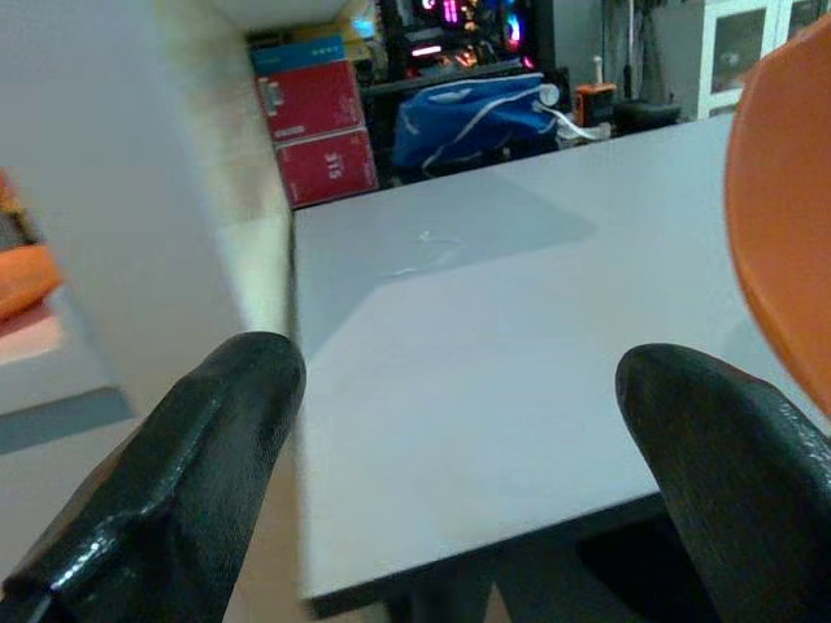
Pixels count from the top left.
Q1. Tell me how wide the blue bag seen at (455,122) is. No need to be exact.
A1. 13cm.

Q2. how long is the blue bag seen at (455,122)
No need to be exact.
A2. 27cm.

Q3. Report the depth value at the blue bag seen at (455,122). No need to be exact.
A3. 93cm.

